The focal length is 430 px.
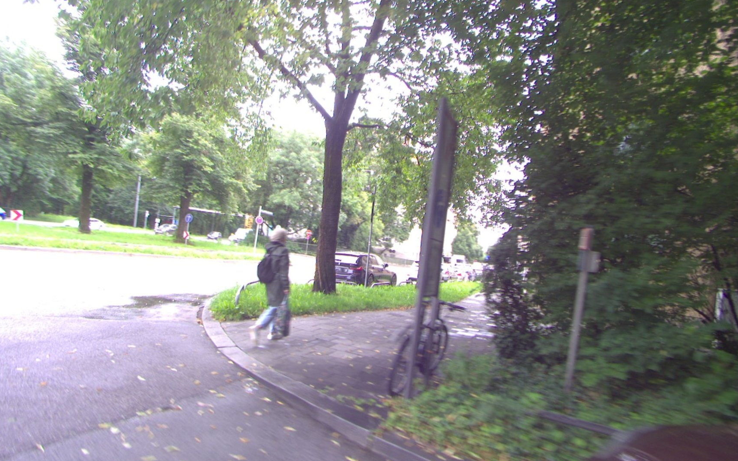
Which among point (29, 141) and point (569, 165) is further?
point (29, 141)

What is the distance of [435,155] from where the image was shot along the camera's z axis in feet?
13.6

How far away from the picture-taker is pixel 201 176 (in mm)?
31089

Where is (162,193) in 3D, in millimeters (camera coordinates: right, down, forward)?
(-15435, -2626, 31427)

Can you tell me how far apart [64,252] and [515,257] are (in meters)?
15.5

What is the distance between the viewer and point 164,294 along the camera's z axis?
968 cm

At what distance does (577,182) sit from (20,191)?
61.7 metres

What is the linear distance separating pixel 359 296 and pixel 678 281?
26.0ft

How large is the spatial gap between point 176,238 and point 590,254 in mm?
33759

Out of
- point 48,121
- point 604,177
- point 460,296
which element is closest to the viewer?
point 604,177

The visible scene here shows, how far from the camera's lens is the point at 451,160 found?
472 centimetres

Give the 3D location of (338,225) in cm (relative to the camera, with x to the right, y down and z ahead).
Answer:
(-79, -10, 1091)

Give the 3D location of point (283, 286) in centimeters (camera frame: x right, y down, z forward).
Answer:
(-120, 77, 590)

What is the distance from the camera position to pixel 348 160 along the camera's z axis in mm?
13111

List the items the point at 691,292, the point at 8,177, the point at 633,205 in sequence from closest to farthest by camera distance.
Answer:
the point at 691,292
the point at 633,205
the point at 8,177

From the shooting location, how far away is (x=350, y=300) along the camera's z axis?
1029 cm

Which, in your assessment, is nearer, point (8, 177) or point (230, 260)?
point (230, 260)

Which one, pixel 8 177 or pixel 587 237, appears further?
pixel 8 177

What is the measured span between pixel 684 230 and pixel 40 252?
17.0m

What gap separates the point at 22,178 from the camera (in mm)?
47499

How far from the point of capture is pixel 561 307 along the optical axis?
197 inches

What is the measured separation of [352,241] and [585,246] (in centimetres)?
5603

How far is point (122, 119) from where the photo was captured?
584 cm
